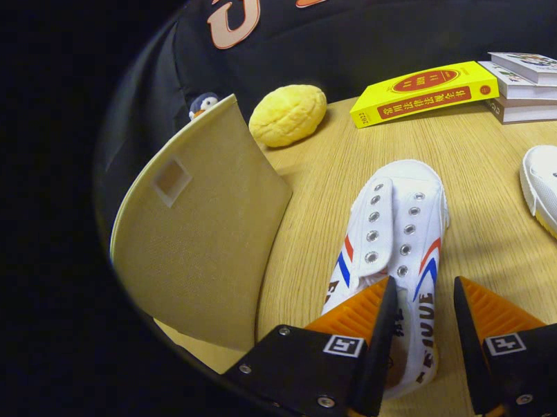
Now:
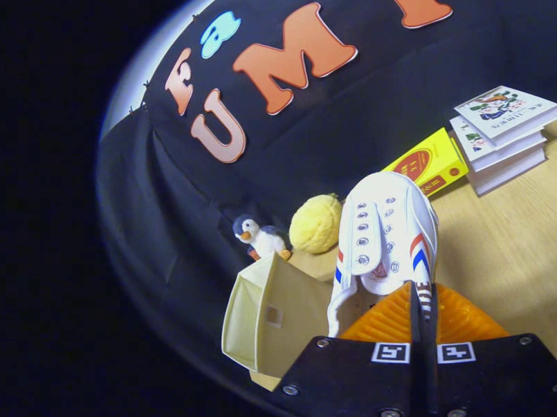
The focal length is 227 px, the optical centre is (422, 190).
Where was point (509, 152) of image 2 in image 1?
[544, 95]
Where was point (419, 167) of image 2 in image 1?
[442, 78]
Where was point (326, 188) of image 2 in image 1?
hidden
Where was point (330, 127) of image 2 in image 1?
[350, 33]
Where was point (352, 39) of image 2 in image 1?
out of view
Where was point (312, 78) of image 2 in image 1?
out of view
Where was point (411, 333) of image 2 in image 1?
on the gripper
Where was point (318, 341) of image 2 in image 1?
on the gripper
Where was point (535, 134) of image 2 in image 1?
out of view
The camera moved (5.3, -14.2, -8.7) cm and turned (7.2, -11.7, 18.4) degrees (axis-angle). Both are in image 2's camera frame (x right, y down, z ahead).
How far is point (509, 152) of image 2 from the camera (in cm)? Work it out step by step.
Same point in image 1: (544, 95)
Lens distortion: too large to triangulate
Depth ~ 39.2 cm
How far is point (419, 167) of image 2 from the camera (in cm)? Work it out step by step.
Same point in image 1: (442, 78)
Lens distortion: too large to triangulate
Depth ~ 48.3 cm
